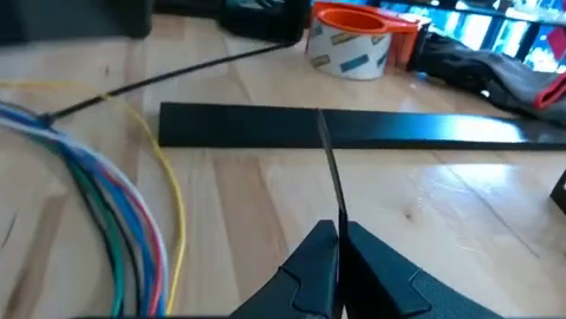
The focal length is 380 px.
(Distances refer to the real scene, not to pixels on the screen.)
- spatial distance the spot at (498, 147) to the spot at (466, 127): 1.3 in
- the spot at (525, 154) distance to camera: 12.9 in
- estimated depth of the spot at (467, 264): 7.9 in
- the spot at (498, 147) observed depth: 12.8 in
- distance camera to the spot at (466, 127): 13.4 in
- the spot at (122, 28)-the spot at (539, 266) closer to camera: the spot at (122, 28)
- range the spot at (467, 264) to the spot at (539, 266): 1.8 in
